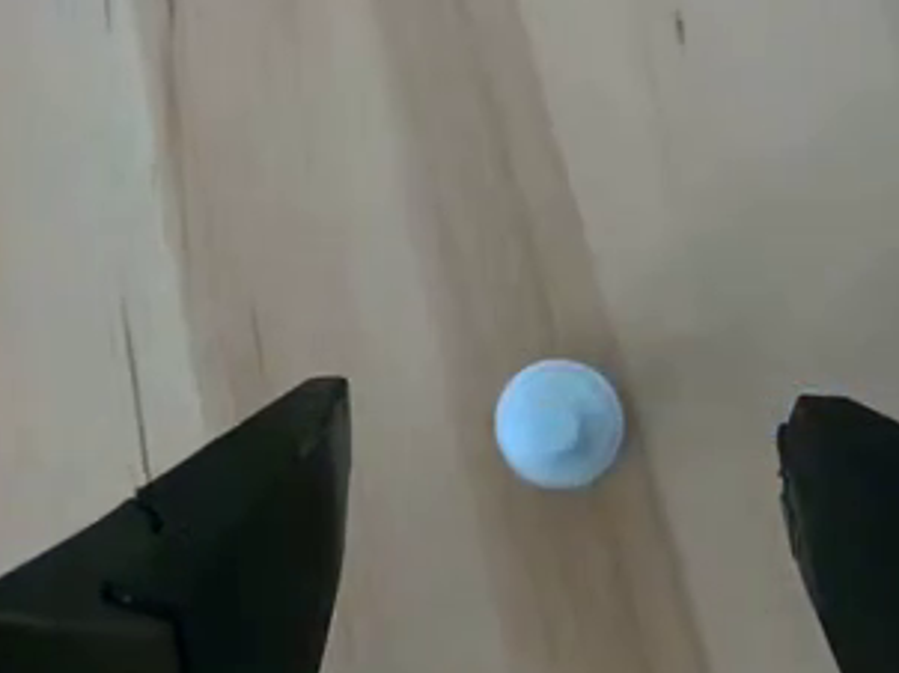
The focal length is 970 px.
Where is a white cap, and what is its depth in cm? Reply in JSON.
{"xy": [564, 427], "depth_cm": 13.3}
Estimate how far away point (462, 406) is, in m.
0.167
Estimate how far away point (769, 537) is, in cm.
16.0
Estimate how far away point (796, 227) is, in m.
0.167
